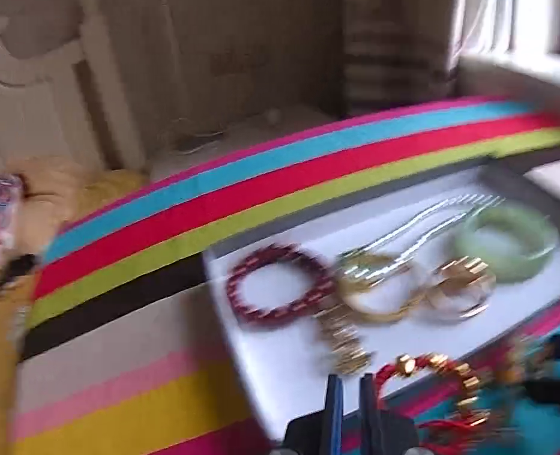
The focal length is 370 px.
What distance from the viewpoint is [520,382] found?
150 mm

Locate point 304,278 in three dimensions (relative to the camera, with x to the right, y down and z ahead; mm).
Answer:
(18, 37, 263)

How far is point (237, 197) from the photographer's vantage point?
395 mm

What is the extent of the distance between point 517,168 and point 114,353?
0.39 meters

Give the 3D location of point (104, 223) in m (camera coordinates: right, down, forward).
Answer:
(-0.223, -0.013, 0.432)

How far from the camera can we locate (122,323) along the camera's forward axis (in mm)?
275

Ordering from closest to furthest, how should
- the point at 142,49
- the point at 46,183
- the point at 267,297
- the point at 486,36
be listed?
the point at 267,297 → the point at 486,36 → the point at 46,183 → the point at 142,49

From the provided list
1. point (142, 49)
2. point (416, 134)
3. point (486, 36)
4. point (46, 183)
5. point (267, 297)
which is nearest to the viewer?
point (267, 297)

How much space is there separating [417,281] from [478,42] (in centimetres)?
73.5

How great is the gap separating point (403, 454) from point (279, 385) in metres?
0.14

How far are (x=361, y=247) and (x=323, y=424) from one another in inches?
7.61

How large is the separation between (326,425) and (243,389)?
0.444 feet

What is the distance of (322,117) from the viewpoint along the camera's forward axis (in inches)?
39.57

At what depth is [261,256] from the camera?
0.936ft

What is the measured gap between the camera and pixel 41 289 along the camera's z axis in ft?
1.17

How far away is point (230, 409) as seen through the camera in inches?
7.62

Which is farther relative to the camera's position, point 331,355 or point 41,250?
point 41,250

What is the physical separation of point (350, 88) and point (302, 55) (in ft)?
0.90

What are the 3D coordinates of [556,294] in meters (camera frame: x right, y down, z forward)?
(0.187, 0.039, 0.198)

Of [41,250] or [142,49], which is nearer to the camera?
[41,250]

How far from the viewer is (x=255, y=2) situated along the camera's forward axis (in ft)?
3.20

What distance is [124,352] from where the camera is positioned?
25.0cm

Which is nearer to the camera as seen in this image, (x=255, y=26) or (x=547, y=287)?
(x=547, y=287)
